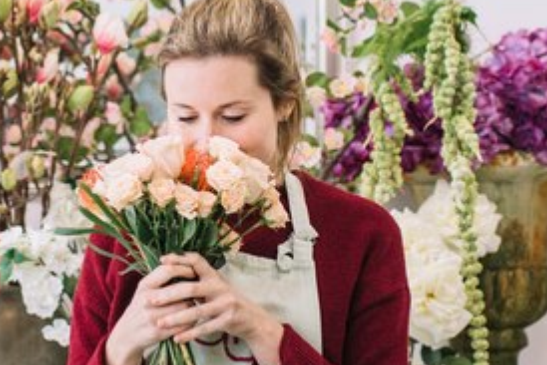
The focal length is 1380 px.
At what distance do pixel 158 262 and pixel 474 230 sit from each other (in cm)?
74

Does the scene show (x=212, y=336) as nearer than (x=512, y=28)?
Yes

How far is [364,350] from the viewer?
1802 mm

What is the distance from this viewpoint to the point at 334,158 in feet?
8.42

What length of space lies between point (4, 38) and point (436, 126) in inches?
31.0

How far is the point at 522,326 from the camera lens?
254 centimetres

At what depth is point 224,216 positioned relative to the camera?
158 centimetres

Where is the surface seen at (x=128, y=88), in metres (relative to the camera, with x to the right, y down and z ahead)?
(-0.27, -0.18, 2.59)

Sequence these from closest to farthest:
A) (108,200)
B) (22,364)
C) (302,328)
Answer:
1. (108,200)
2. (302,328)
3. (22,364)

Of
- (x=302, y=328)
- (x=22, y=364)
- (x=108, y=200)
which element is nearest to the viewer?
(x=108, y=200)

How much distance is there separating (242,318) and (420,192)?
97 centimetres

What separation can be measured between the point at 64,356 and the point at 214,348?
752mm

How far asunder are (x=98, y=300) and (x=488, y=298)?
0.94m

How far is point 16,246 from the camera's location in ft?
7.41

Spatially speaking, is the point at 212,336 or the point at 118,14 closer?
the point at 212,336

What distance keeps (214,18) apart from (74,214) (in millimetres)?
617

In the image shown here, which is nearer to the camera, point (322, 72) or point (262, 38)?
point (262, 38)

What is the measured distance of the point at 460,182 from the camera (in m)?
2.14

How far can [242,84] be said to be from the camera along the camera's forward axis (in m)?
1.72

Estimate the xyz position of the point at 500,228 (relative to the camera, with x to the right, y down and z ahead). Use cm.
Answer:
(40, 8, 250)

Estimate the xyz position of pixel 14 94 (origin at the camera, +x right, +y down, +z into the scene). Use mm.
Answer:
(-472, -161, 2499)

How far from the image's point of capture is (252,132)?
1718 mm

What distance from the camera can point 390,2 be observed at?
2.57m
